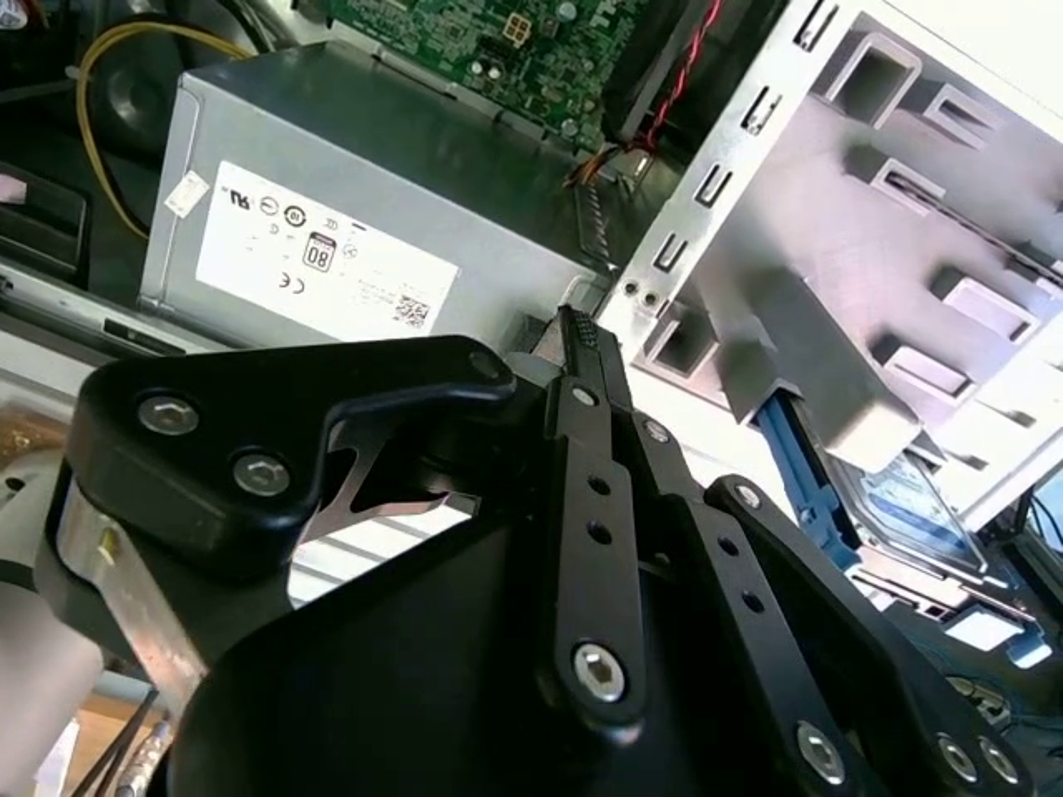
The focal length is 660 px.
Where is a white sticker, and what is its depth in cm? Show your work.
Pixel: (278, 249)
Opposite edges: (208, 219), (434, 319)
Apparent size = sqrt((434 - 208)^2 + (319 - 219)^2) = 247 px
True size ≈ 7.7 cm
Distance from the camera = focal length * true size / apparent size = 660 * 7.7 / 247 = 20.6 cm
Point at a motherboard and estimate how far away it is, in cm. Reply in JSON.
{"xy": [540, 58], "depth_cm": 30.3}
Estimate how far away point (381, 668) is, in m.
0.064
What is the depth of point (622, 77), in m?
0.244
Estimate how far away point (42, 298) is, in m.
0.212
